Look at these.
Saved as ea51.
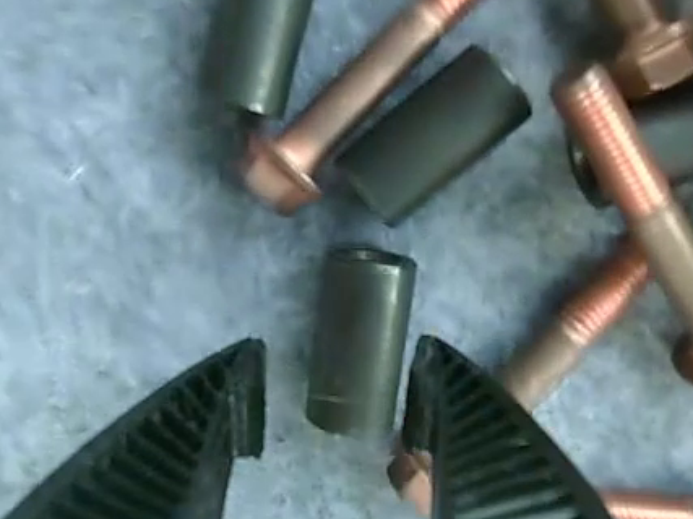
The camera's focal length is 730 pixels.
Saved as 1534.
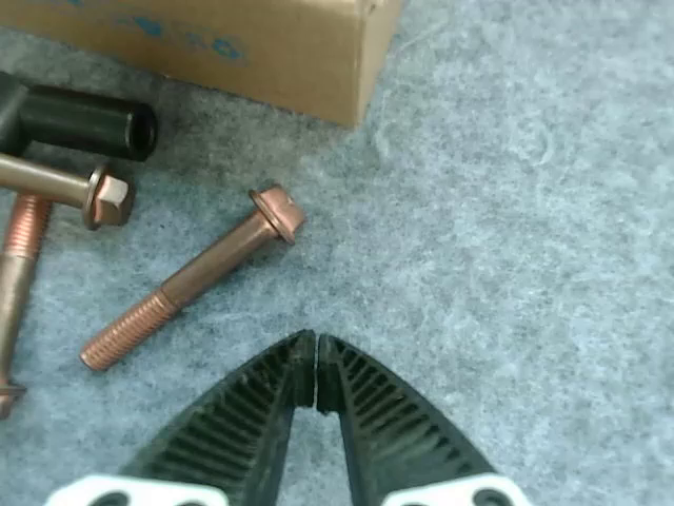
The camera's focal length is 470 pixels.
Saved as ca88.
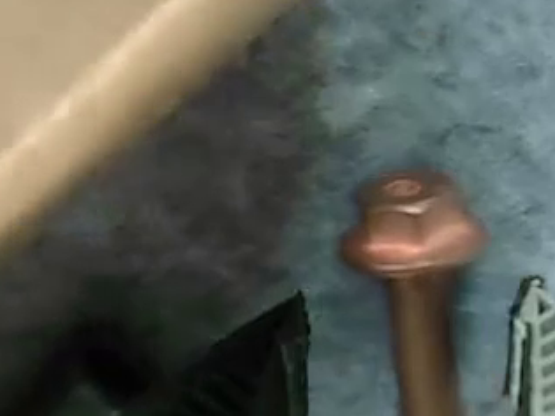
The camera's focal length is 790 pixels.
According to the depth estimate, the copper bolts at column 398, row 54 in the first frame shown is 0.135 metres from the camera.
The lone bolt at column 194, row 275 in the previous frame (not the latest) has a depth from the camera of 0.139 metres.
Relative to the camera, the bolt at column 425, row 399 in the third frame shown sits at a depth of 0.122 metres.
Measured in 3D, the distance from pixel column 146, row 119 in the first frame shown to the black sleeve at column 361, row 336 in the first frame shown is 0.061 metres.
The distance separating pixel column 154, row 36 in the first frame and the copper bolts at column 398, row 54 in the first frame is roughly 0.049 metres.
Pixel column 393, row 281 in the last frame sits 0.119 metres from the camera.
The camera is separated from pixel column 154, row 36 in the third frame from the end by 0.143 metres.
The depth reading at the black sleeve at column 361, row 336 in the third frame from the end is 0.139 metres.
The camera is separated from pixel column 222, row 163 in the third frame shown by 0.126 metres.
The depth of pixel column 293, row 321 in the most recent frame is 0.119 metres.
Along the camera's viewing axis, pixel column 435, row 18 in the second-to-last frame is 0.167 metres out.
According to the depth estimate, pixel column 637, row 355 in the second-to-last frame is 0.141 metres from the camera.
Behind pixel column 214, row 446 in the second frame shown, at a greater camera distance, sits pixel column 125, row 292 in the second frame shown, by 0.060 metres.
